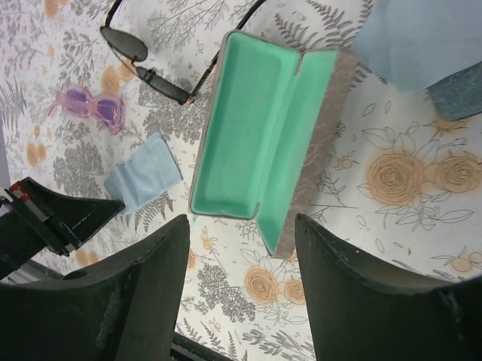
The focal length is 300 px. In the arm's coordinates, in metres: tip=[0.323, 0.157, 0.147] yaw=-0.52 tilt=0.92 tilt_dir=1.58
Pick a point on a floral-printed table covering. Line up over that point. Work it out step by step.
Floral-printed table covering: pixel (399, 184)
Spot straight below the gripper: (301, 199)
Offset right in the picture ~ 0.057 m
Offset up in the picture ~ 0.009 m
Picture right, in the arm's axes = (cos(yaw), sin(yaw)) = (cos(-0.52), sin(-0.52)) = (0.868, -0.497)
Picture up, in the arm's axes = (-sin(yaw), cos(yaw)) = (0.497, 0.868)
Move = offset right * picture right + offset up * picture up = 0.057 * (0.868, -0.497) + 0.009 * (0.497, 0.868) = (0.054, -0.021) m
New position = tip + move = (0.323, 0.157) + (0.054, -0.021) = (0.377, 0.136) m
Length of the move = sqrt(0.054**2 + (-0.021)**2) = 0.058 m
Already lined up (within 0.02 m)? 0.058 >= 0.02, so no
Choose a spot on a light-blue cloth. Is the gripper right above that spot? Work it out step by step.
Light-blue cloth: pixel (139, 180)
Spot straight below the gripper: (301, 199)
Offset right in the picture ~ -0.250 m
Offset up in the picture ~ -0.004 m
Picture right, in the arm's axes = (cos(yaw), sin(yaw)) = (cos(-0.52), sin(-0.52)) = (0.868, -0.497)
Picture up, in the arm's axes = (-sin(yaw), cos(yaw)) = (0.497, 0.868)
Move = offset right * picture right + offset up * picture up = -0.250 * (0.868, -0.497) + (-0.004) * (0.497, 0.868) = (-0.219, 0.121) m
New position = tip + move = (0.323, 0.157) + (-0.219, 0.121) = (0.104, 0.278) m
Length of the move = sqrt((-0.219)**2 + 0.121**2) = 0.250 m
Lined up (within 0.02 m)? 0.250 >= 0.02, so no
